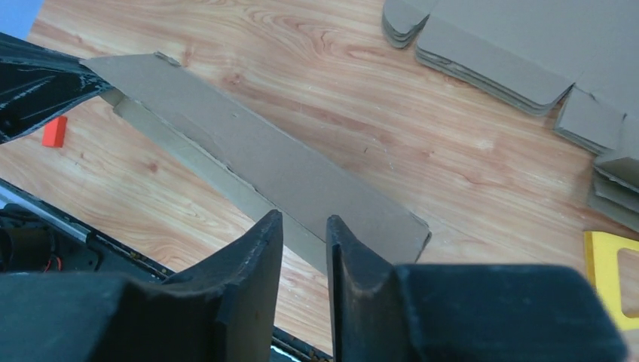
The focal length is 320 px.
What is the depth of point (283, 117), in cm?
43.0
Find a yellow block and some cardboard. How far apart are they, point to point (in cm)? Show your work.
Yellow block: pixel (604, 244), depth ≈ 31.9 cm
Cardboard: pixel (271, 173), depth ≈ 20.1 cm
Offset across the image ≈ 32.3 cm
Depth offset = 31.9 − 20.1 = 11.8 cm
Distance = √(offset across the image² + depth offset²) = √(32.3² + 11.8²) = 34.4 cm
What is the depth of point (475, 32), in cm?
38.4
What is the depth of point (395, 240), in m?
0.187
